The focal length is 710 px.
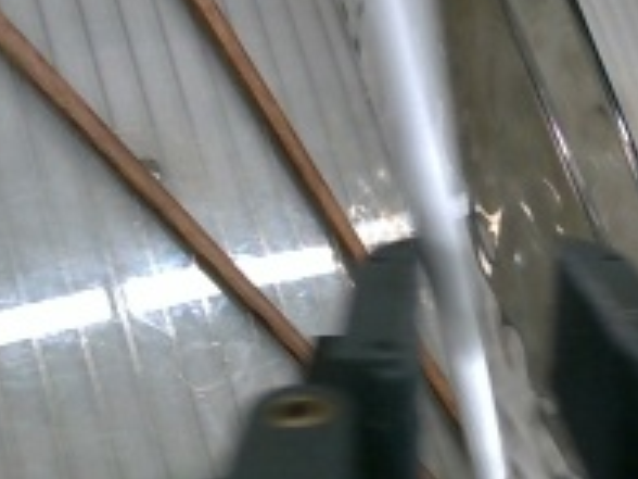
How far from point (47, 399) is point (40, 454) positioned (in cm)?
1.3

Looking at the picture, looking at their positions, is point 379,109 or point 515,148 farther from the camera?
point 379,109

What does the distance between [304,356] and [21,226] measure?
7.8 cm

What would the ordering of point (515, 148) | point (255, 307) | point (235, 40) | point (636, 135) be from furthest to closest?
point (636, 135), point (235, 40), point (255, 307), point (515, 148)

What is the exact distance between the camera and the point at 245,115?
21.6 cm

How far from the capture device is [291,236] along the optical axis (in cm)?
20.8

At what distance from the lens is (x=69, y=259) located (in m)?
0.190

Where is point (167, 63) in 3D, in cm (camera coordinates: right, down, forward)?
(-4.3, -5.1, 21.4)

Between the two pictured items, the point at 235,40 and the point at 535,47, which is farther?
the point at 235,40

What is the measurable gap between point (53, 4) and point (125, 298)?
8.6cm

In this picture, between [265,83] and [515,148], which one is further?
[265,83]

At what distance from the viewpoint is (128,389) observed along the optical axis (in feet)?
0.604

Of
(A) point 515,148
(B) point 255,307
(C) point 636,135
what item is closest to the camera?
(A) point 515,148

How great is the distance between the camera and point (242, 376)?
192 mm

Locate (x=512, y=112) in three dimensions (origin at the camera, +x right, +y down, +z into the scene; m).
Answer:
(0.048, -0.032, 0.171)

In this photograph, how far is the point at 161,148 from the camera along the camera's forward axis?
0.206 m

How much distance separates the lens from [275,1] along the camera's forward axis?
0.760 ft

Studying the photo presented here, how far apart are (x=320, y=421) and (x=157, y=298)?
0.130 metres

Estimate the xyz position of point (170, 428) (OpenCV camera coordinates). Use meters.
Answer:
(-0.036, 0.047, 0.184)

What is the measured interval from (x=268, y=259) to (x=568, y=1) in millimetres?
105

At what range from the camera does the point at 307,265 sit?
0.206 metres

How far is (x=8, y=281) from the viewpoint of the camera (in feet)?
0.605
